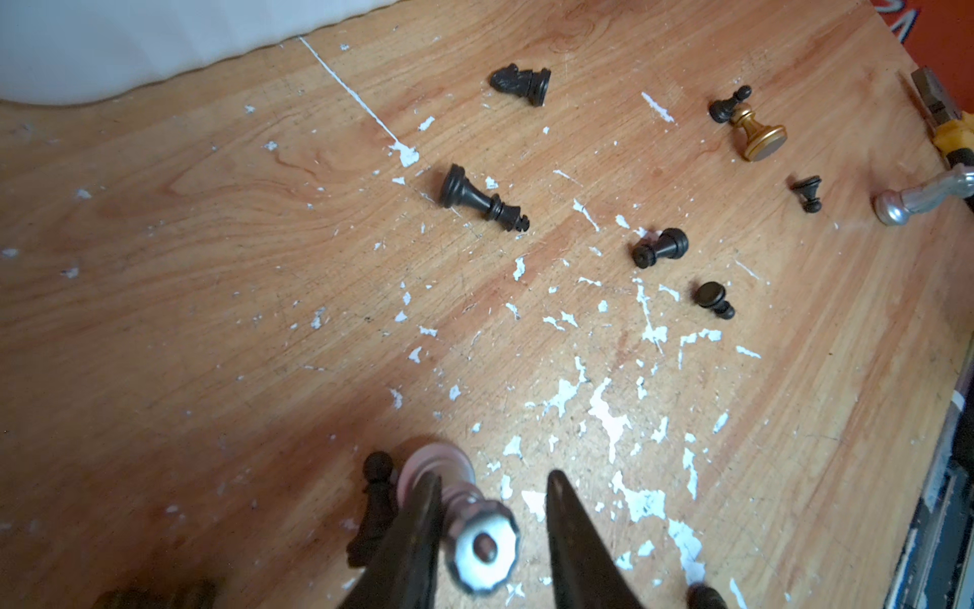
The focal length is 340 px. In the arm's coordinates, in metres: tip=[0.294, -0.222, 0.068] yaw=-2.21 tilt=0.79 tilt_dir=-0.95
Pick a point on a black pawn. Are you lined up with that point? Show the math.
Black pawn: pixel (377, 506)
Spot straight below the gripper: (493, 487)
Offset right in the picture ≈ -0.030 m
Offset up in the picture ≈ -0.013 m
Picture right, in the arm's axes = (cos(yaw), sin(yaw)) = (cos(-2.21), sin(-2.21)) = (-0.597, -0.803)
Picture up, in the arm's axes = (-sin(yaw), cos(yaw)) = (0.803, -0.597)
Move = offset right * picture right + offset up * picture up = -0.030 * (-0.597, -0.803) + (-0.013) * (0.803, -0.597) = (0.007, 0.032) m
Target = tip + move = (0.294, -0.222) + (0.007, 0.032) = (0.301, -0.190) m
Length of the move = sqrt(0.007^2 + 0.032^2) = 0.033 m
Lined up (within 0.02 m)? 0.033 >= 0.02, so no
